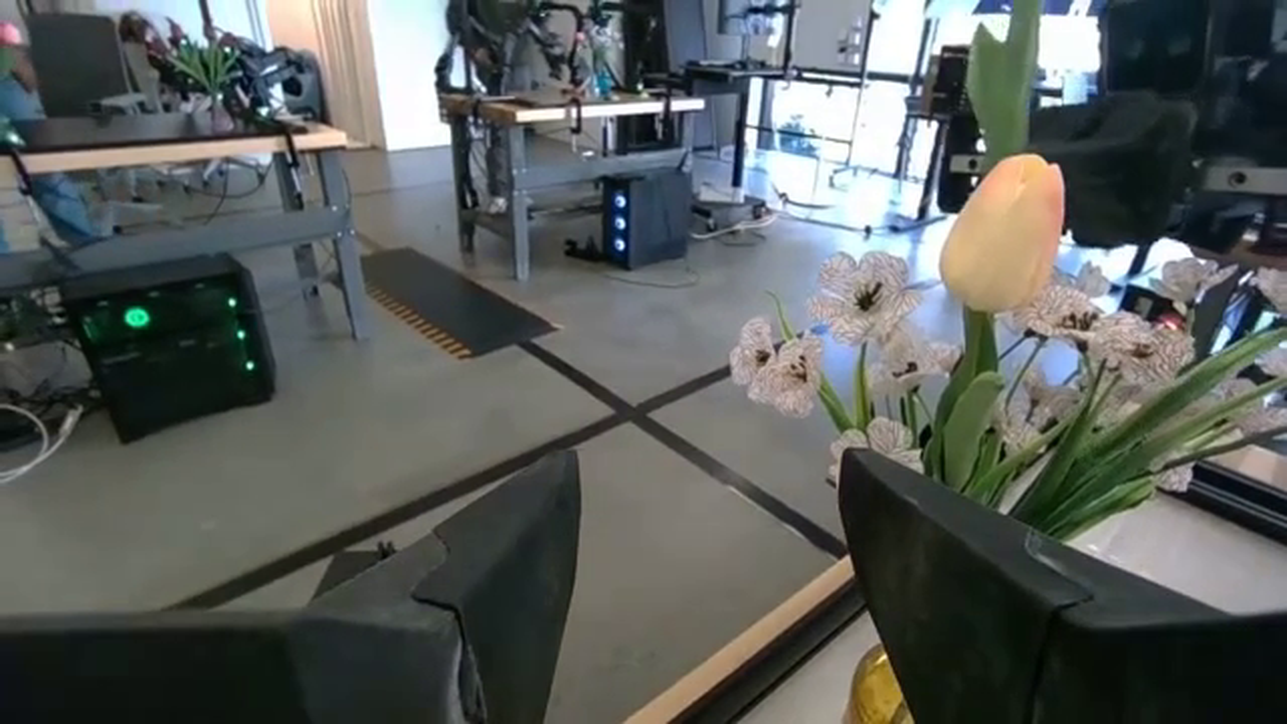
**Question:** Which is at less depth: the cream tulip or the yellow vase?
**Answer:** the cream tulip

**Question:** Tell me if the cream tulip is wider than 8cm. (yes/no)
**Answer:** no

**Question:** Actual length of the cream tulip, please.
**Answer:** approx. 4.7cm

